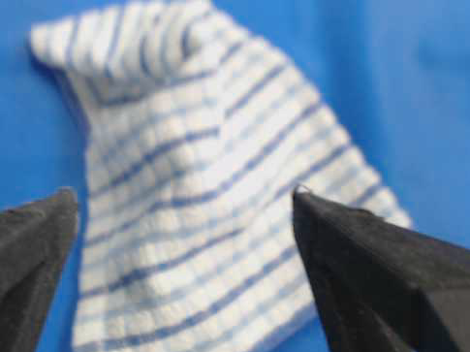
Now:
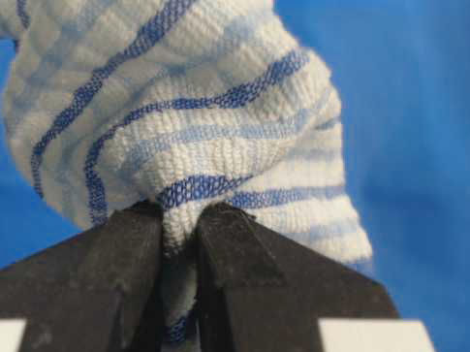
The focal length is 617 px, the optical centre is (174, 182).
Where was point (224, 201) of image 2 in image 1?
moved
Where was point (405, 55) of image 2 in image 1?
out of view
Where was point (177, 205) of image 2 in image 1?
moved
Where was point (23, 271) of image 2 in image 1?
on the gripper
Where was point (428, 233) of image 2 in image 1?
out of view
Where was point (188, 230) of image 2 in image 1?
moved
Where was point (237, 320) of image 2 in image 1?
on the gripper
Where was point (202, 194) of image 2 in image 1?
moved
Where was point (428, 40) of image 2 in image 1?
out of view
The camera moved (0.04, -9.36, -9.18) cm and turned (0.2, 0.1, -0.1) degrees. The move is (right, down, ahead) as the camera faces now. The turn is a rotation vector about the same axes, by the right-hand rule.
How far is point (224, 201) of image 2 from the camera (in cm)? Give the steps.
Same point in image 1: it moved, so can't triangulate
Depth by eye ≈ 14.0 cm
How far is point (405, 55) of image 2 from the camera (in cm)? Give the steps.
Same point in image 1: out of view, so can't triangulate
Depth by eye ≈ 53.7 cm
